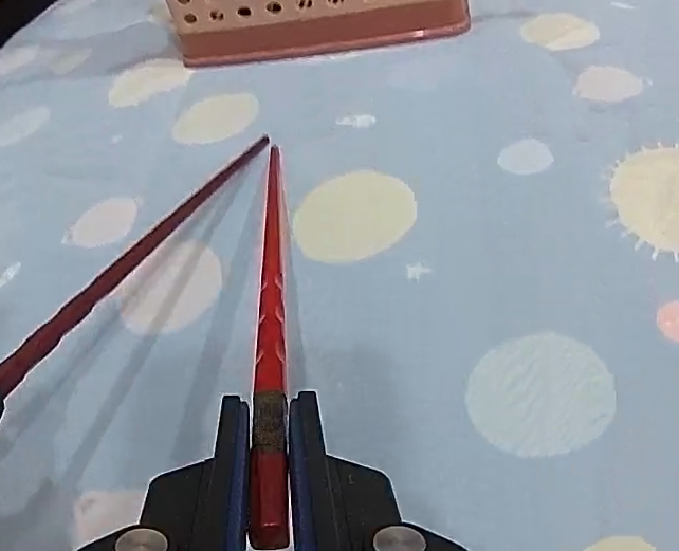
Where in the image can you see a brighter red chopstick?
[271, 276]

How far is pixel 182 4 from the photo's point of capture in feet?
1.22

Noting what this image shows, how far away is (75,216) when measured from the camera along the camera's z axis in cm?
31.4

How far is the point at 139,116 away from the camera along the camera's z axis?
0.37 metres

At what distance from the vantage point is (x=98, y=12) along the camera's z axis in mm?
520

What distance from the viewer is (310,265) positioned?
0.26m

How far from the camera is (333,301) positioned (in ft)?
0.80

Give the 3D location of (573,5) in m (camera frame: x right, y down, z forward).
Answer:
(0.148, -0.164, 0.364)

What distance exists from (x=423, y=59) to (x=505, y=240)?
5.75 inches

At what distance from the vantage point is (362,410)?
0.21 meters

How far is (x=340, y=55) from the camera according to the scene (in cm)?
37.4

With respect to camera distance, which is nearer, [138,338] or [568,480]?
[568,480]

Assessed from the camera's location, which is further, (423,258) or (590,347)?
(423,258)

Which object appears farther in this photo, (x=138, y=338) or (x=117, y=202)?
(x=117, y=202)

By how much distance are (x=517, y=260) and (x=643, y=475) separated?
95 mm

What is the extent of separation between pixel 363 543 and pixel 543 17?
357mm

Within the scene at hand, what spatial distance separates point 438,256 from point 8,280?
202 mm

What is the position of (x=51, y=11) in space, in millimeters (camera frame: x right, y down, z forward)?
(-282, -264, 569)
